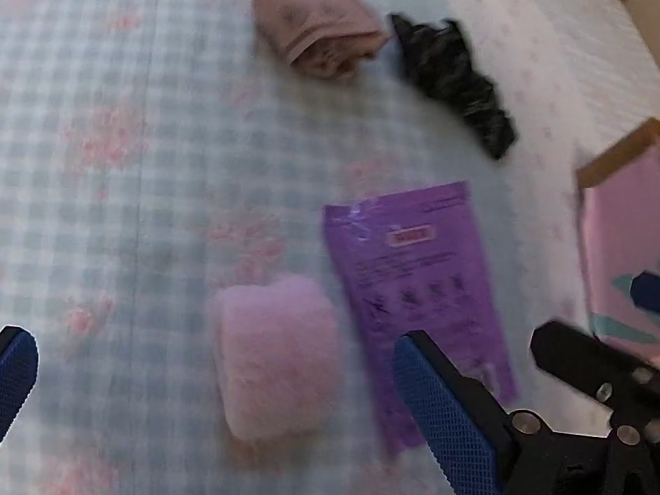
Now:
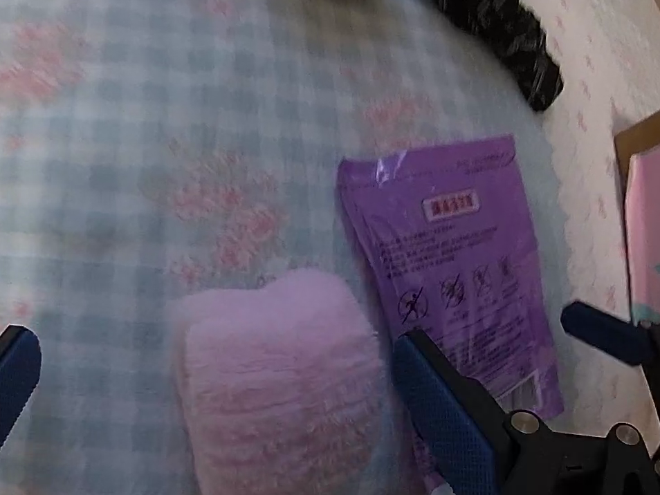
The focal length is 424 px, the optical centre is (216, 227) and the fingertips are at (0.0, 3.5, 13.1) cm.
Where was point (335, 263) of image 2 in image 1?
[321, 277]
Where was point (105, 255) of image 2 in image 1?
[165, 270]
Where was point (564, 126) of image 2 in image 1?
[522, 168]
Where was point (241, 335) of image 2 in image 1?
[257, 322]
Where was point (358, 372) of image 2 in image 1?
[338, 354]
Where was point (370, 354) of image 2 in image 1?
[346, 342]
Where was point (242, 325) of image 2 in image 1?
[256, 310]
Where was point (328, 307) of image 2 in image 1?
[316, 306]
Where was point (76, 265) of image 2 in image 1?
[146, 276]
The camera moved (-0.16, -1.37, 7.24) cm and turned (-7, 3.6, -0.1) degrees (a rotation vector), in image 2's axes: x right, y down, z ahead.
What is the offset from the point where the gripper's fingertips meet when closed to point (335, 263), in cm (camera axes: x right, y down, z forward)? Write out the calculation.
In image 1: (321, 277)
Lens distortion: small
Without the rotation = (321, 277) rotated by (7, -3.6, 0.1) degrees = (292, 225)
Shift in x = 292 - 335 = -43 px
Pixels from centre = 292 - 216 = 76 px
Depth = (focal length × move right - pixels from centre × move ahead) / shift = (424 × (-0.16) - 76 × 7.24) / (-43) = (-67.84 - 550.24) / (-43) = -618.08 / (-43) = 14.4 cm
Right of the camera ≈ 4.2 cm
Down from the camera ≈ 1.3 cm
Offset = (right, down, depth) - fingertips = (4.2, 1.3, 14.4) - (0.0, 3.5, 13.1) = (4.2, -2.2, 1.3) cm
Is that point where the fingertips would close? no
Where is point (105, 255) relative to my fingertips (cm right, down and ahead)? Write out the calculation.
In image 1: (165, 270)
Lens distortion: small
Without the rotation = (165, 270) rotated by (7, -3.6, 0.1) degrees = (138, 218)
Shift in y = 218 - 255 = -37 px
Pixels from centre = 218 - 227 = -9 px
Depth = (focal length × move down - pixels from centre × move ahead) / shift = (424 × (-1.37) - (-9) × 7.24) / (-37) = (-580.88 - (-65.16)) / (-37) = -515.72 / (-37) = 13.9 cm
Right of the camera = (x - centre x) × depth / focal length = (105 - 216) × 13.9 / 424 = -3.6 cm
Down from the camera = (y - centre y) × depth / focal length = (255 - 227) × 13.9 / 424 = 0.9 cm
Offset = (right, down, depth) - fingertips = (-3.6, 0.9, 13.9) - (0.0, 3.5, 13.1) = (-3.6, -2.6, 0.8) cm
Is that point where the fingertips would close? no
